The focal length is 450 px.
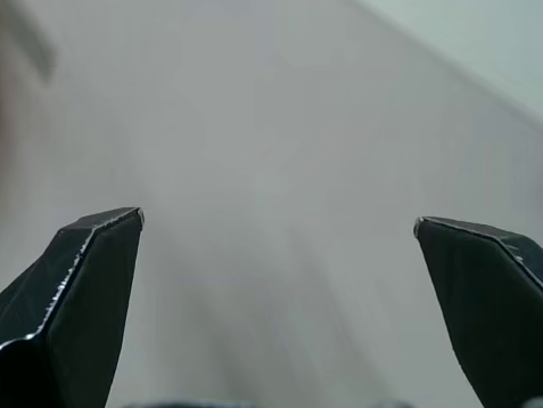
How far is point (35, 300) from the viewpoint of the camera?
0.059 metres

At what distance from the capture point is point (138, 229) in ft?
0.324

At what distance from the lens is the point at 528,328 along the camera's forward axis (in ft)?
0.223

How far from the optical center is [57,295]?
0.197ft

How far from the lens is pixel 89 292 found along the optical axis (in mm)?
67

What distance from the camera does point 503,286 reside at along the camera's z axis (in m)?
0.073

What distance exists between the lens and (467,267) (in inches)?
3.28

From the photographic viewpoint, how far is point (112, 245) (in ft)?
0.256

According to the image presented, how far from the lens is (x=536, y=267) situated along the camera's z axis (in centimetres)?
7.0
